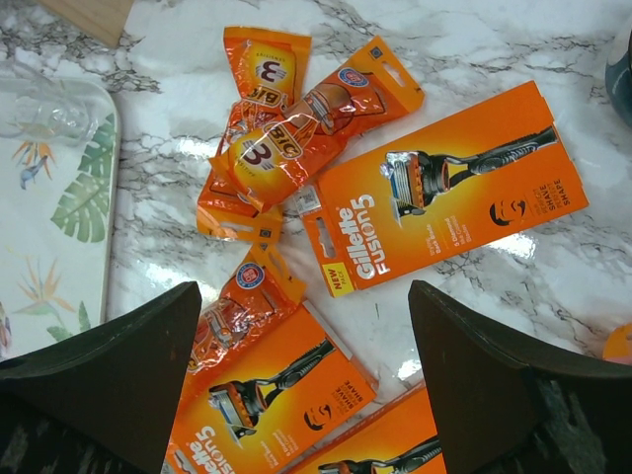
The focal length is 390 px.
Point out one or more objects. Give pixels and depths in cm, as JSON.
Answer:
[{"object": "scattered shaving razors", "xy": [445, 189], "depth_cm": 29.1}]

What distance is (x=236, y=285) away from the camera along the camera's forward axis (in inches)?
12.96

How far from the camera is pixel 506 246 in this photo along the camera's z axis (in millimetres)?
304

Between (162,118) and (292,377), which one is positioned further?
(162,118)

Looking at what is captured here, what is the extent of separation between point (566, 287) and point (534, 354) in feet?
0.864

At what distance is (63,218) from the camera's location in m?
0.399

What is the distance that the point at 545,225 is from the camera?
0.976 ft

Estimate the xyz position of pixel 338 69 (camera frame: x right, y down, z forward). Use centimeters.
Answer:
(1.6, -13.5, 30.9)

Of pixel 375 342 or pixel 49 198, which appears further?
pixel 49 198

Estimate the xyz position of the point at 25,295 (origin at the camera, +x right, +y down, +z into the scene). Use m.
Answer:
(-0.316, 0.061, 0.413)

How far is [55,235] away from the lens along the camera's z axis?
0.402 metres

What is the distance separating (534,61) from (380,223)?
173 mm

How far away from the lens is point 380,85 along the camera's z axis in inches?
12.23

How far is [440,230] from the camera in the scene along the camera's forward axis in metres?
0.292

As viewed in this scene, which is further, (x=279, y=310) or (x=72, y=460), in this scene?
(x=279, y=310)

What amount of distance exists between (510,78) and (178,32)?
299 millimetres

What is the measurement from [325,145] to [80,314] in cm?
30.9

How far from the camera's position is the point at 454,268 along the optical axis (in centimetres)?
31.3
